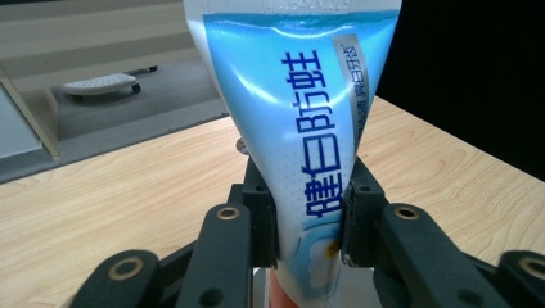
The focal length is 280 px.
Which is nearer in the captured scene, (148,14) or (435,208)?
(435,208)

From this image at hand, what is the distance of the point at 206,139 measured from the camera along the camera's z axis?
0.39 meters

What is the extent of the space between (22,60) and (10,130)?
32.3 centimetres

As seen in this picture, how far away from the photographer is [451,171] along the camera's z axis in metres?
0.34

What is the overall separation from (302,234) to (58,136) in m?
1.82

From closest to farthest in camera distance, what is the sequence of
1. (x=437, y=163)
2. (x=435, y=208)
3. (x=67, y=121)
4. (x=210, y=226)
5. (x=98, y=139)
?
(x=210, y=226), (x=435, y=208), (x=437, y=163), (x=98, y=139), (x=67, y=121)

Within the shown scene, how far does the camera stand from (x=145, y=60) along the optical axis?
1345 millimetres

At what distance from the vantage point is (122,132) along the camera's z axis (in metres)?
1.51

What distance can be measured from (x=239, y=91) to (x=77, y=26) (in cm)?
141.8

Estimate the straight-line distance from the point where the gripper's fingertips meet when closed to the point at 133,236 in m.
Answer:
0.22

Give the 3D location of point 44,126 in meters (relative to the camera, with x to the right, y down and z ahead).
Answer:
(-1.094, -0.133, 1.325)

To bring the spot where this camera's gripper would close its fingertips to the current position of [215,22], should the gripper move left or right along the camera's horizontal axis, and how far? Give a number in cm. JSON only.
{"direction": "left", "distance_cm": 2.5}

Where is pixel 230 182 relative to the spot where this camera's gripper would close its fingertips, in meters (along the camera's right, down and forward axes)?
(-0.058, 0.026, 0.210)

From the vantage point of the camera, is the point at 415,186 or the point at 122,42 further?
the point at 122,42

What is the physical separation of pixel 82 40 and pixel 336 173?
145.2 centimetres

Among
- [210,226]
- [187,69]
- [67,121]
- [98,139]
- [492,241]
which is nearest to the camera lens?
[210,226]

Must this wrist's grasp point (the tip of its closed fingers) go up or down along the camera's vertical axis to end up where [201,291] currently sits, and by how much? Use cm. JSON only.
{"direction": "down", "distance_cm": 1.7}

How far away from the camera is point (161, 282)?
0.200ft

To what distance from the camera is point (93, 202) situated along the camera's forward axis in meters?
0.30

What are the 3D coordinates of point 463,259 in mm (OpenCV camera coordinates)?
(38, 21, 55)

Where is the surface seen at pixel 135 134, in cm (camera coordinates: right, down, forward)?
(-73.8, -10.8, 149.7)

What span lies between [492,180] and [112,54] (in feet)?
4.72

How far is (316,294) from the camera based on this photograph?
0.09m

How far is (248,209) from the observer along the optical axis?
0.07m

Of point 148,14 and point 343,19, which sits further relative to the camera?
point 148,14

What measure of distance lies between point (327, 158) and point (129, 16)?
143.9 cm

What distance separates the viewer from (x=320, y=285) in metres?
0.09
